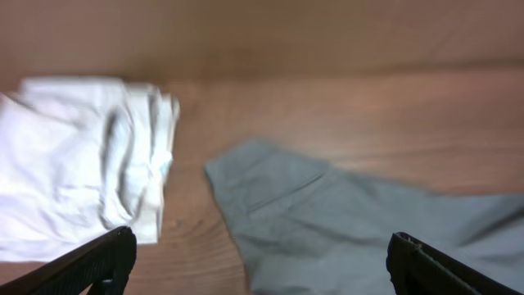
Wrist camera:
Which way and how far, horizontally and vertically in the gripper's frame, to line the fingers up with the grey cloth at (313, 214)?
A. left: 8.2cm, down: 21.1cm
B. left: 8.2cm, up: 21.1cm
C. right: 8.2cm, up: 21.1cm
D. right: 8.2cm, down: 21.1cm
D
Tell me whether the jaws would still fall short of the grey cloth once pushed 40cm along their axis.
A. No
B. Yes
A
